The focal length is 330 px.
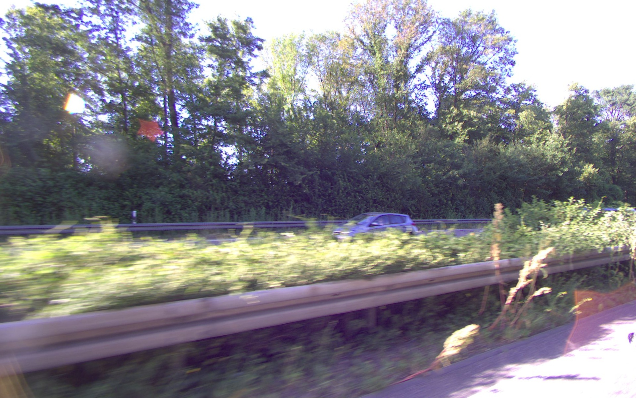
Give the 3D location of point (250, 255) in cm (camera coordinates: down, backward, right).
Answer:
(50, -318, -68)

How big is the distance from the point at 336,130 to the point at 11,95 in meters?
17.3

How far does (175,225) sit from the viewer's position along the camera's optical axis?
1580cm

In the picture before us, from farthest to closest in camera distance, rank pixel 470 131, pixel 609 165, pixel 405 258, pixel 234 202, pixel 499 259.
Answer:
1. pixel 609 165
2. pixel 470 131
3. pixel 234 202
4. pixel 499 259
5. pixel 405 258

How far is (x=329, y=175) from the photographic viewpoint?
23.4 metres

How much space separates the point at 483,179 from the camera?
32.3 m

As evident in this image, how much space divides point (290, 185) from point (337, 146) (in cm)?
555

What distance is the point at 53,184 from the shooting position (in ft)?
49.1

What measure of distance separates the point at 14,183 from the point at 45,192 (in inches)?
45.8

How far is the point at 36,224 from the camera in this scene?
13.1 m

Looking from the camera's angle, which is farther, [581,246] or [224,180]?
[224,180]

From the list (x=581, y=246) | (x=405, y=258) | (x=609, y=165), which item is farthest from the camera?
(x=609, y=165)

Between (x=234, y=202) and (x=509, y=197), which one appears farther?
(x=509, y=197)

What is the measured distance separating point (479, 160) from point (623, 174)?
37484 millimetres

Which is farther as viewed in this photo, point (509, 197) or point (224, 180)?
point (509, 197)

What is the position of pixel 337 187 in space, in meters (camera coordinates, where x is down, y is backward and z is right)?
(-0.98, -23.41, 1.20)

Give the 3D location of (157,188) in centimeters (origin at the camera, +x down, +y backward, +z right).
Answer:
(-68, -1747, -875)

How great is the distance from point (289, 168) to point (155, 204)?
7538mm

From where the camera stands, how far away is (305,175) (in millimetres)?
22851

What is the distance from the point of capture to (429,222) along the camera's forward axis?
15156mm

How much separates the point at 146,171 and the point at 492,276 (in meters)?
18.8

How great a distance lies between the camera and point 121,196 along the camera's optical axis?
54.1 ft

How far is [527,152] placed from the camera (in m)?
37.0
